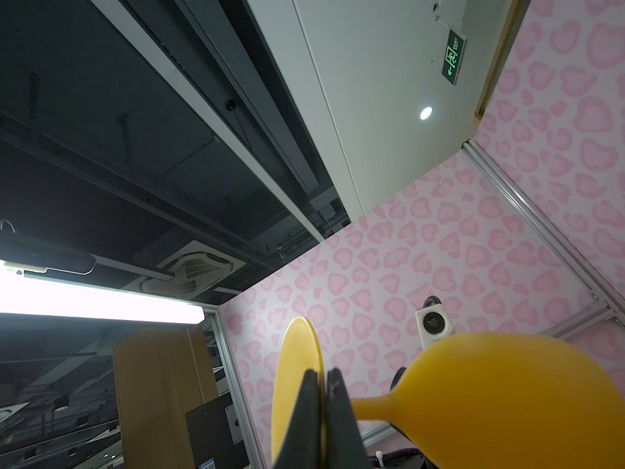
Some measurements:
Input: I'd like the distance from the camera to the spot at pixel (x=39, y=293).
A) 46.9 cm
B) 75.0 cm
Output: A
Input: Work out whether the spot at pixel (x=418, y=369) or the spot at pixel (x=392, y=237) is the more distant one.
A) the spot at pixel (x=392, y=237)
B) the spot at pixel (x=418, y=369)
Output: A
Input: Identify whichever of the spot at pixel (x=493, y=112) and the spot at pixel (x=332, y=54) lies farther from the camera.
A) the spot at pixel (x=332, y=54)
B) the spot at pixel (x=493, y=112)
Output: A
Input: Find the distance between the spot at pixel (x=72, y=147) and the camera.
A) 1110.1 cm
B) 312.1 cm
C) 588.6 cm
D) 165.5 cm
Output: D
